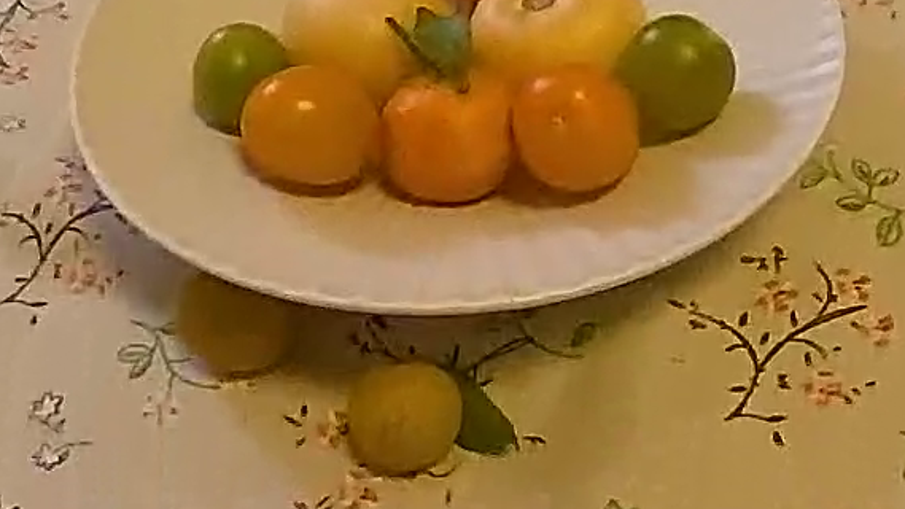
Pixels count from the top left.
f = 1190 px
Is the orange fruit @ (x=570, y=113) more than 7 cm in width? Reply YES or NO.
NO
With respect to the picture, does the green leaf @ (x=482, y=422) head down or up to reach the orange fruit @ (x=570, y=113)?
Up
